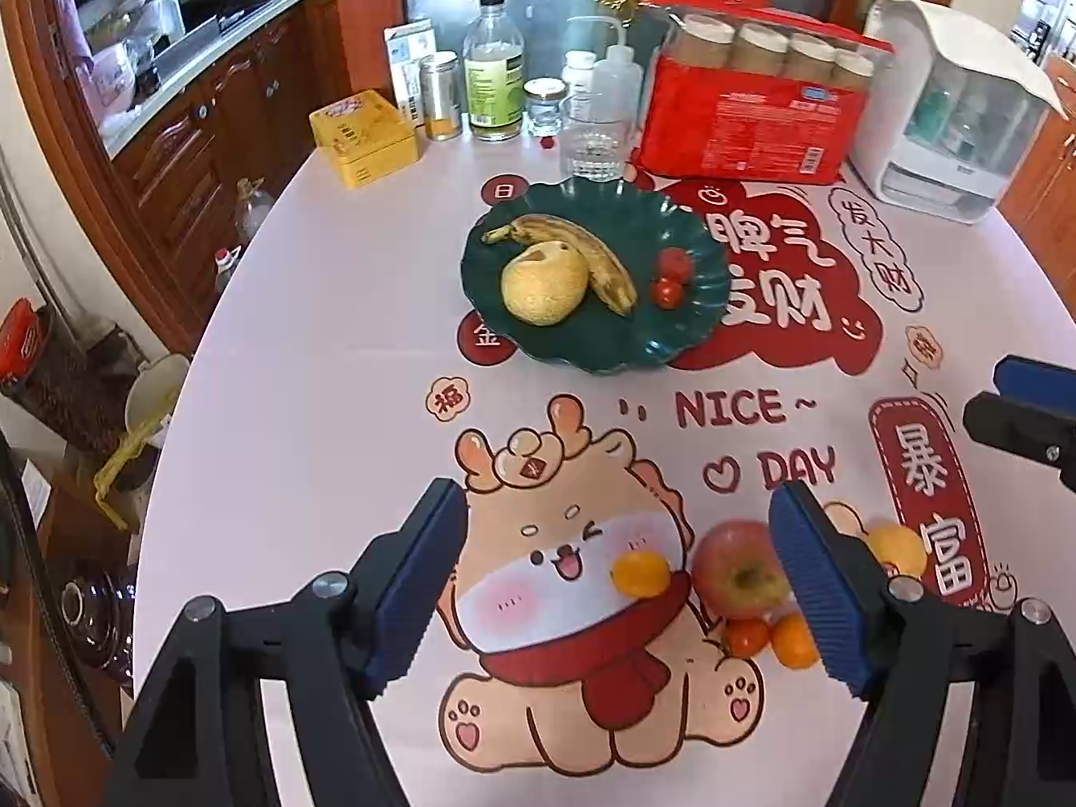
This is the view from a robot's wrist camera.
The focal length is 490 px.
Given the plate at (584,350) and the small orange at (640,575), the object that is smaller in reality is the small orange.
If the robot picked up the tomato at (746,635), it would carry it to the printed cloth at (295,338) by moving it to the left in the frame.
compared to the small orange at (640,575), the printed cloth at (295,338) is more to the left in this shot.
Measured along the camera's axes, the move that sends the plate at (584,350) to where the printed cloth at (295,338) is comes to 26.7 cm left, 1.2 cm up and 1.0 cm back.
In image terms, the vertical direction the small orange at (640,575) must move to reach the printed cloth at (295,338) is up.
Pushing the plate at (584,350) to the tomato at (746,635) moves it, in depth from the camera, closer
